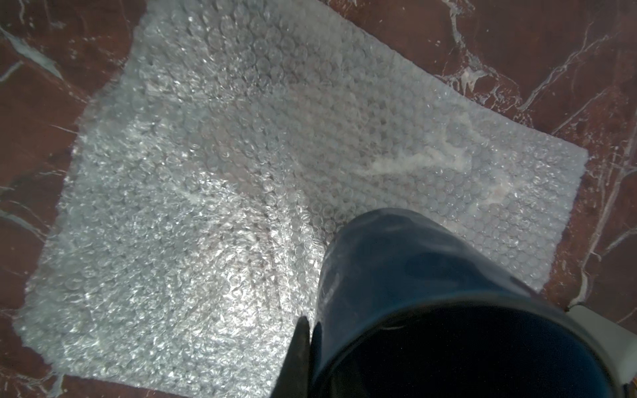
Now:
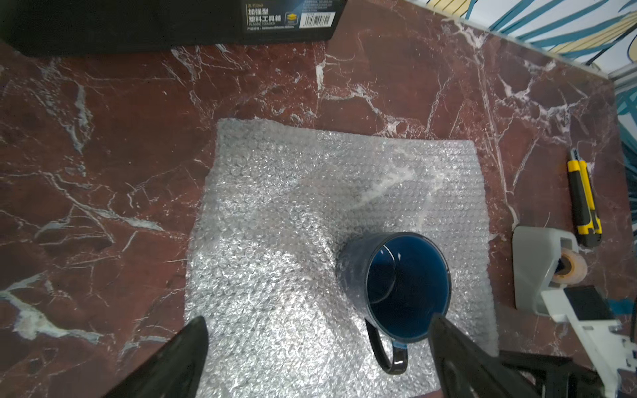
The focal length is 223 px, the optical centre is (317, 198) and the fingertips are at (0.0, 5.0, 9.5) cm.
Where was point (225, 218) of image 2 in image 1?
[147, 94]
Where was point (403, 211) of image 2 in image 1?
[426, 210]
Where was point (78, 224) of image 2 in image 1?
out of view
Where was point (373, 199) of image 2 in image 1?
[389, 173]
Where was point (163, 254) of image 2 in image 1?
[53, 114]
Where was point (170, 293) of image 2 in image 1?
[52, 172]
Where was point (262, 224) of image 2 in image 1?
[205, 130]
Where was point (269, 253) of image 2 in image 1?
[202, 176]
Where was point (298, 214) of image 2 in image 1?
[267, 141]
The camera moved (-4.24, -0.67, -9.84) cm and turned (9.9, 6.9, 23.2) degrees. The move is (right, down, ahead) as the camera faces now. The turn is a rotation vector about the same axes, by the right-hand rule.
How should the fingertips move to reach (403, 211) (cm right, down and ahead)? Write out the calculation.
Same point in image 1: (426, 210)
Lens distortion: small
Corrected for the turn = (426, 210) rotated by (-9.9, -6.9, -23.2) degrees = (399, 209)
Shift in x = 399 - 403 = -4 px, too small to triangulate
Estimated depth ~ 30.7 cm
Right of the camera = (x - centre x) * depth / focal length = (403 - 317) * 30.7 / 223 = 11.8 cm
Down from the camera = (y - centre y) * depth / focal length = (211 - 198) * 30.7 / 223 = 1.8 cm
From the fingertips = (right, down, depth) - fingertips = (11.8, 1.8, 30.7) - (0.0, 5.0, 9.5) = (11.8, -3.2, 21.2) cm
Between the fingers? no
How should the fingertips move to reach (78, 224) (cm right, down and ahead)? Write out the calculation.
Same point in image 1: out of view, so can't triangulate
Estimated depth ~ 21.4 cm
Right of the camera ~ -23.0 cm
Down from the camera ~ 2.3 cm
From the fingertips = (right, down, depth) - fingertips = (-23.0, 2.3, 21.4) - (0.0, 5.0, 9.5) = (-23.0, -2.7, 11.9) cm
Between the fingers? no
